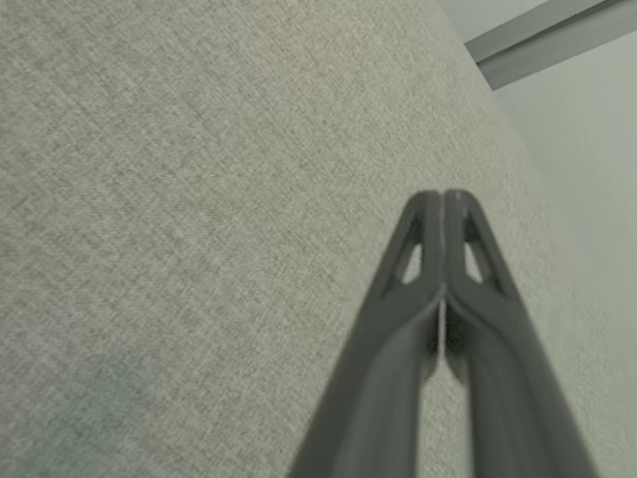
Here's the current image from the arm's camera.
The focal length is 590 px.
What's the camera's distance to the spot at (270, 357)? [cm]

Approx. 19.0 cm.

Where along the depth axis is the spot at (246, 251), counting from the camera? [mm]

Approx. 193 mm.

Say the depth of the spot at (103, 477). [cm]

Approx. 15.1 cm.

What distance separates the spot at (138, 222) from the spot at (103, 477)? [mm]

Approx. 63 mm.

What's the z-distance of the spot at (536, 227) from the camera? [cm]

Approx. 38.1 cm.

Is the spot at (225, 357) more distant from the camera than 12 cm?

Yep.

